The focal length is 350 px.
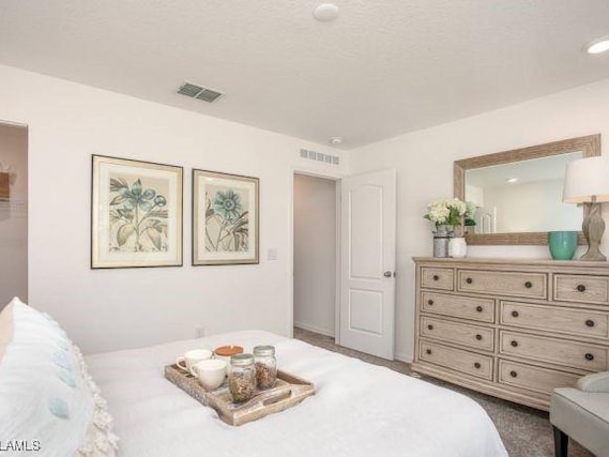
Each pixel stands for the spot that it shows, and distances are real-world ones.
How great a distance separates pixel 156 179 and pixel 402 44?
2.26 m

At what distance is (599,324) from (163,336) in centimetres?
329

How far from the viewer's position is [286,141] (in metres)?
4.07

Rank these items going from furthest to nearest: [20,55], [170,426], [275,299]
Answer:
1. [275,299]
2. [20,55]
3. [170,426]

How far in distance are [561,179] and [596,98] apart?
24.5 inches

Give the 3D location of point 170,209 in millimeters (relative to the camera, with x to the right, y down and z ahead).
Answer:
(-1212, -175, 3209)

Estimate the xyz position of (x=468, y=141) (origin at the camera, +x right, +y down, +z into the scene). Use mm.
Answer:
(1599, -847, 3433)

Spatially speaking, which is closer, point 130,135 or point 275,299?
point 130,135

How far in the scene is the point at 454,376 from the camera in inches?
115

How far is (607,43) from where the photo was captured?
210cm

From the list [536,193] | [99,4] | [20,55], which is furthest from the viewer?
[536,193]

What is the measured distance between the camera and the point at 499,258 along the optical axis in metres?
2.99

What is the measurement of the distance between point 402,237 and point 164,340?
104 inches

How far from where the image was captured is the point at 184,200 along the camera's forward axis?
130 inches

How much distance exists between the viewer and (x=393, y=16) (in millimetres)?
1901

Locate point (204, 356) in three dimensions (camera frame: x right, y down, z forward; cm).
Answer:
(-43, 56, 154)

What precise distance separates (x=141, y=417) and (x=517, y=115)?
137 inches

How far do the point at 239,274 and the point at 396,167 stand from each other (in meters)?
2.14

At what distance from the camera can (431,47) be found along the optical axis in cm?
220

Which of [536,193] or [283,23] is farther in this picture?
[536,193]

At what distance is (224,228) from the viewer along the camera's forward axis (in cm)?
356

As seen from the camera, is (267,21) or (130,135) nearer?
(267,21)

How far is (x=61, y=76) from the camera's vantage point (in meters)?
2.66
